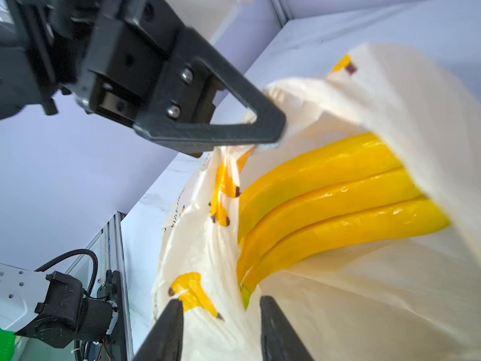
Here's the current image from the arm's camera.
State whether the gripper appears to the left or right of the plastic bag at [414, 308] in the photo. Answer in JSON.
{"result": "left"}
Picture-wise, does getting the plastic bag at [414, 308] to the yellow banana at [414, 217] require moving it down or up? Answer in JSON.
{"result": "up"}
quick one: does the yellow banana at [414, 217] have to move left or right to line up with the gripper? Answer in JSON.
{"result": "left"}
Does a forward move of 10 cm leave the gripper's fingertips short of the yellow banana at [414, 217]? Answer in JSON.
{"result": false}
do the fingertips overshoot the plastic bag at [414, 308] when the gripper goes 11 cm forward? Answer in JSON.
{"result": true}
